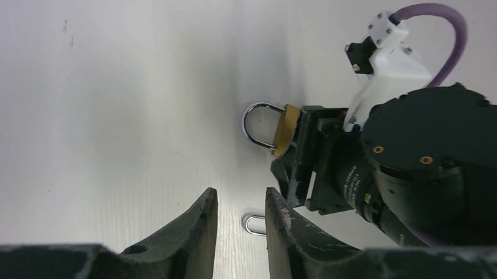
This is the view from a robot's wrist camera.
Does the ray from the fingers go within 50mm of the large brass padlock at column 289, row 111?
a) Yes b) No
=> b)
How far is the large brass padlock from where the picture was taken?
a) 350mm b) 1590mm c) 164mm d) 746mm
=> a)
